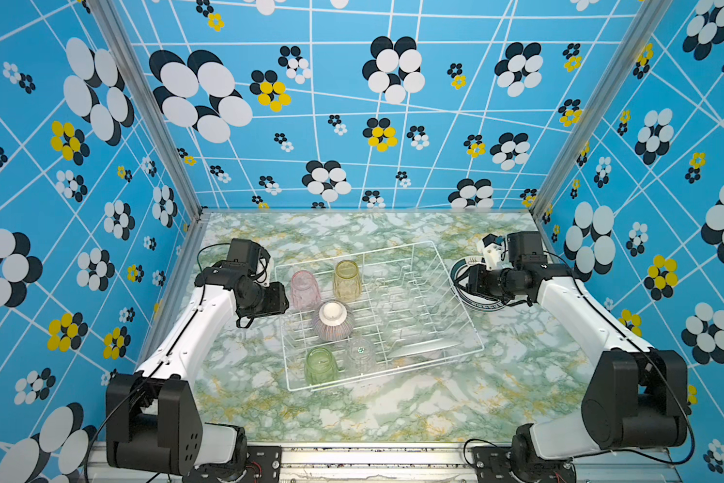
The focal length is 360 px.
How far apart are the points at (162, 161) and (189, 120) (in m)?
0.16
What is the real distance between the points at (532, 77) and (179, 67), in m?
0.90
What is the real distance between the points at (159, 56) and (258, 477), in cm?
98.5
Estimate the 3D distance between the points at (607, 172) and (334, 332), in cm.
82.8
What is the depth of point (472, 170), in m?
1.14
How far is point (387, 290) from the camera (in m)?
1.03
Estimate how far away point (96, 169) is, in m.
0.81
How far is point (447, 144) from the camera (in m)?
1.07
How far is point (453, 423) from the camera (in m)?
0.81
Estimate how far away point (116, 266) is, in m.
0.86
